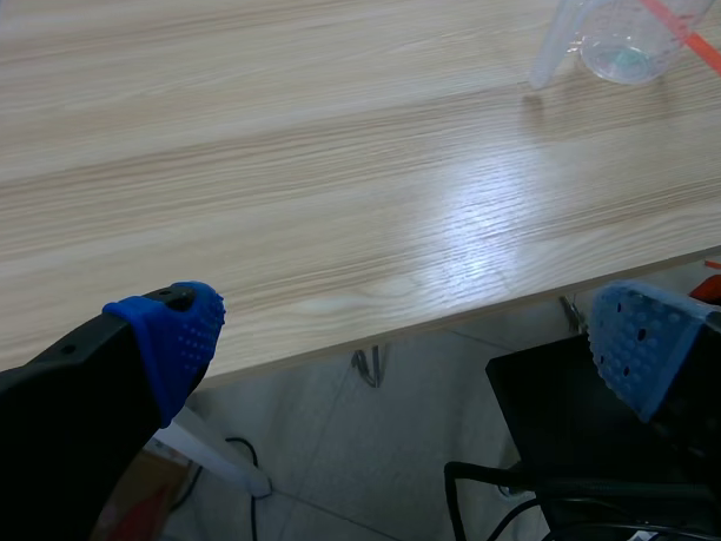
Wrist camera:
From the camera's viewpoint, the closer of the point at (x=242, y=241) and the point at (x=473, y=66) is the point at (x=242, y=241).
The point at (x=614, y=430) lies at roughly forty-seven centimetres from the camera.
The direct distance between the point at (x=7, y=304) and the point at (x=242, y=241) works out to sixteen centimetres.
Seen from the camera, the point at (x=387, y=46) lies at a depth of forty-five centimetres.
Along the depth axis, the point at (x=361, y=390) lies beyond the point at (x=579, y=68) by sixty-seven centimetres.
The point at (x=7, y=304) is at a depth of thirty-one centimetres.
